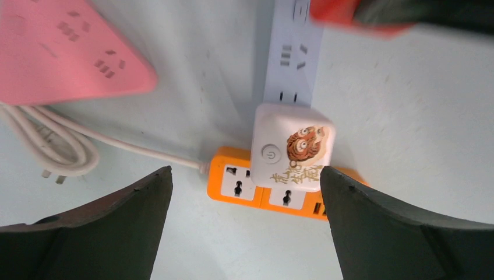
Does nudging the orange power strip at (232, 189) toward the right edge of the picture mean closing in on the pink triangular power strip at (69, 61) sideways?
no
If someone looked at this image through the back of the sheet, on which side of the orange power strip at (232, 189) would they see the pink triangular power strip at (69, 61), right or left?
right
